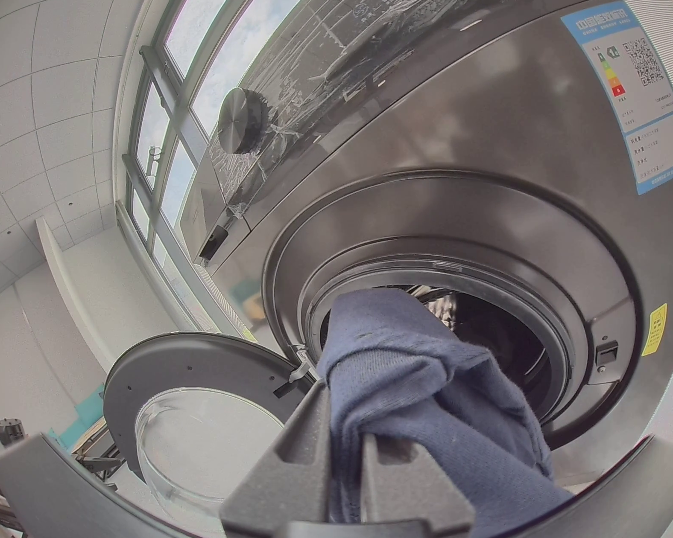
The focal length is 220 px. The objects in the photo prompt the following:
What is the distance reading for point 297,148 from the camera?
0.156 meters

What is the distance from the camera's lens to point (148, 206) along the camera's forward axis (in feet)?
6.946

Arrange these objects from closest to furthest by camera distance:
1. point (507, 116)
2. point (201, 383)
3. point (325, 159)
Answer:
point (507, 116) → point (325, 159) → point (201, 383)

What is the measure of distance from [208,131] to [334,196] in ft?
5.451

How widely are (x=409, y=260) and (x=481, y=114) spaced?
112 millimetres

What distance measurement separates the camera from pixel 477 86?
8.4 centimetres

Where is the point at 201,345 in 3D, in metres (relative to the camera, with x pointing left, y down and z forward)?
(0.201, 0.114, 0.291)

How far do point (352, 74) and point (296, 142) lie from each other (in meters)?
0.065

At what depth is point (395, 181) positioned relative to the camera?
140 millimetres

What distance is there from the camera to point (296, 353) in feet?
1.203

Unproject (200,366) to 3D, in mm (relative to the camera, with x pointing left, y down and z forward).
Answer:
(204, 147, 286)

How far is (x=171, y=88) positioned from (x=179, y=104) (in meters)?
0.197

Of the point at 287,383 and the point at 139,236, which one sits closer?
the point at 287,383

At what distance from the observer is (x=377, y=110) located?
0.117 metres

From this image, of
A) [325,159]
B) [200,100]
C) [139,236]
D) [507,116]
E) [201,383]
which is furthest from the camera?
[139,236]

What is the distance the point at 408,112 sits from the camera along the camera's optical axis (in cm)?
11.0

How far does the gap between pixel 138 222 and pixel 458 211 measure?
3964mm

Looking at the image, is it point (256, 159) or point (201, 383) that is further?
point (201, 383)

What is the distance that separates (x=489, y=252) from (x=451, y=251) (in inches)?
1.08

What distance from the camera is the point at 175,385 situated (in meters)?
0.276

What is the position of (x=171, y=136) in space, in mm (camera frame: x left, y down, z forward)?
(1393, -1097, 1411)

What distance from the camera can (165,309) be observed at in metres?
2.802

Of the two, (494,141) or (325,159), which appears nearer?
(494,141)
